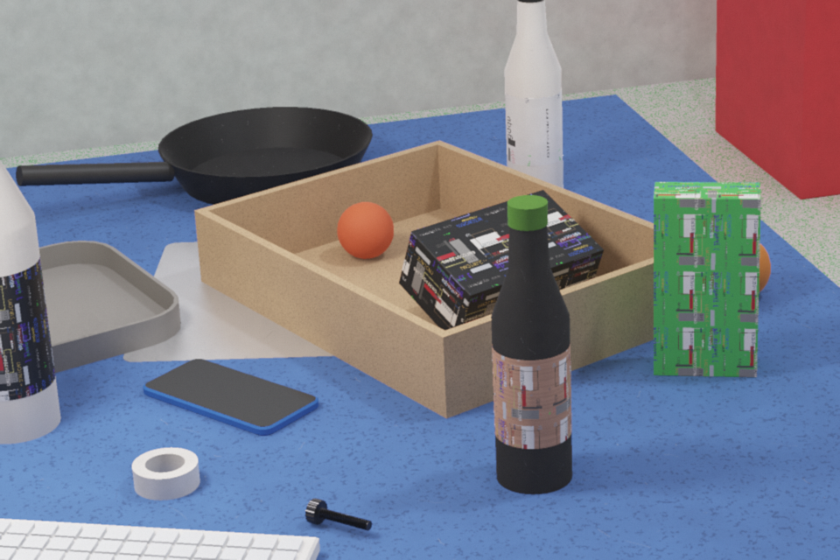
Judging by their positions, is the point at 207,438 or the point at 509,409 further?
the point at 207,438

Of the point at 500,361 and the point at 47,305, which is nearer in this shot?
the point at 500,361

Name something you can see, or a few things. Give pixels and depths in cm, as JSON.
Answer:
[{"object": "phone", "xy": [231, 396], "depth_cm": 170.6}, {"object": "ball", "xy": [365, 230], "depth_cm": 196.0}]

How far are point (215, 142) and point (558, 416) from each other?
0.892 metres

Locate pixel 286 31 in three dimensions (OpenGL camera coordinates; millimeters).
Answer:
(-345, 641, -5138)

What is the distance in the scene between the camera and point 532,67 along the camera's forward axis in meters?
2.077

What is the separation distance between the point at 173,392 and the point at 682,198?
466 millimetres

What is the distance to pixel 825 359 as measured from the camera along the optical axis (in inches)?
68.53

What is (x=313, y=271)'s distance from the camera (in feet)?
5.843

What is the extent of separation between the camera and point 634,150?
2.266 metres

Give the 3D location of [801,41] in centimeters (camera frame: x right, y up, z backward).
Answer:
(85.1, 53.1, -443.1)

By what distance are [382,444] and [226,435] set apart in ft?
0.440

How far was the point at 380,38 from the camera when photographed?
17.060ft

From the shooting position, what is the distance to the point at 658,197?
1.662 m

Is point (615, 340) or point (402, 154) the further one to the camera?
point (402, 154)

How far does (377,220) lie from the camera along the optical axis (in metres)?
1.964

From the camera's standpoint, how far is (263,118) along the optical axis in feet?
7.629

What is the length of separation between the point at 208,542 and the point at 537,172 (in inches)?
30.58
